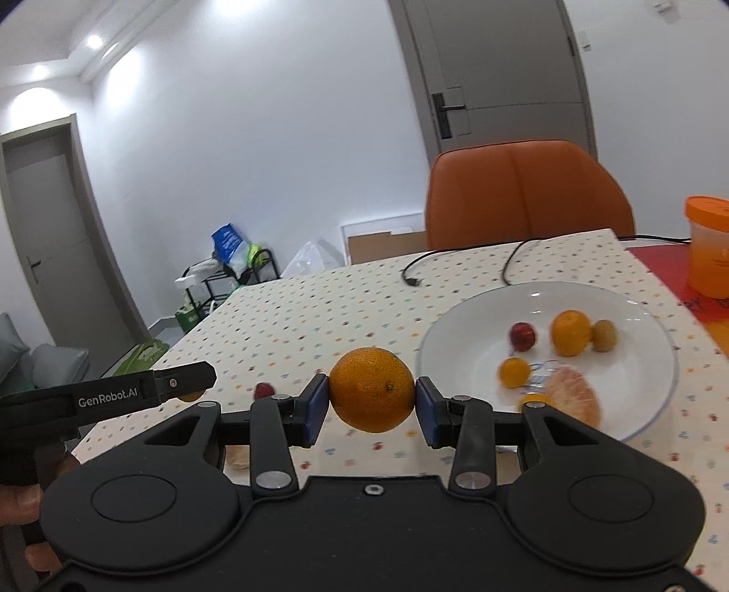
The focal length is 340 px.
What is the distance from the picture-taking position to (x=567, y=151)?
2.009 feet

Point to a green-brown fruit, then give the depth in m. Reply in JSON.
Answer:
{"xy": [603, 334], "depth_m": 0.239}

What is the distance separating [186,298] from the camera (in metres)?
2.064

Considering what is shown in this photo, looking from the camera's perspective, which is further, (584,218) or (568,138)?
(568,138)

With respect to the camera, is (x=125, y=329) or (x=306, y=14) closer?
(x=306, y=14)

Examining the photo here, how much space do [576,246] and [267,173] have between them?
173.9 centimetres

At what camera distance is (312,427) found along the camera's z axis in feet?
0.324

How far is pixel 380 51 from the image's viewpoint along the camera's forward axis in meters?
1.360

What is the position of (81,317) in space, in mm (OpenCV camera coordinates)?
(-2210, 117, 1861)

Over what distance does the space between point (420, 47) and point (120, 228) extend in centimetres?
254.1

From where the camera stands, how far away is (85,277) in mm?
1927

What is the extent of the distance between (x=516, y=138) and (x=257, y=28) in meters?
1.543

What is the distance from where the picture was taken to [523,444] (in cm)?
8.0

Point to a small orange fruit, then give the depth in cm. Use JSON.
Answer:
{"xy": [513, 371], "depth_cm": 24.0}

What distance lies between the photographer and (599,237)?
460 millimetres

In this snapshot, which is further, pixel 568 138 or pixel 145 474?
pixel 568 138

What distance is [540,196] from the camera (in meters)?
0.648

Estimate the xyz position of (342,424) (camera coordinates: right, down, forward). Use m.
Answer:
(-0.026, 0.101, 0.267)

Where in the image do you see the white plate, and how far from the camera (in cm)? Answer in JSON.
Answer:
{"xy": [460, 359], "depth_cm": 28.1}

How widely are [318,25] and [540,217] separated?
1573 mm

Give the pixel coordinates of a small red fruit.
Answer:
[264, 390]
